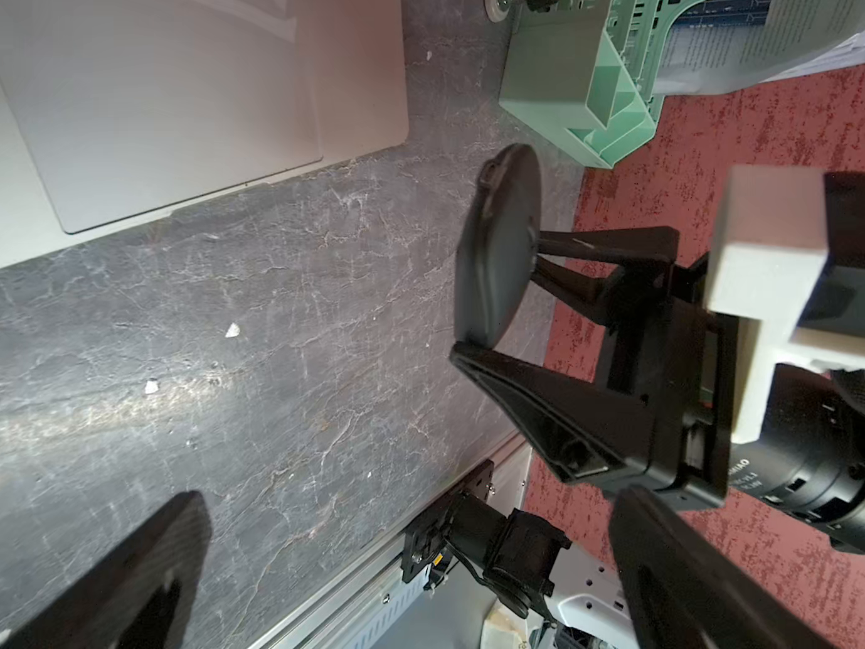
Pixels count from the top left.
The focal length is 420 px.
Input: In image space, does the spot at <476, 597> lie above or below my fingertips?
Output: below
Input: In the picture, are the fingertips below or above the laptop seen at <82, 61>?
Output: below
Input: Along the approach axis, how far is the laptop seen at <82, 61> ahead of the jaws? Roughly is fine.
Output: 5in
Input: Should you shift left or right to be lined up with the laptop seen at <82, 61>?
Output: left
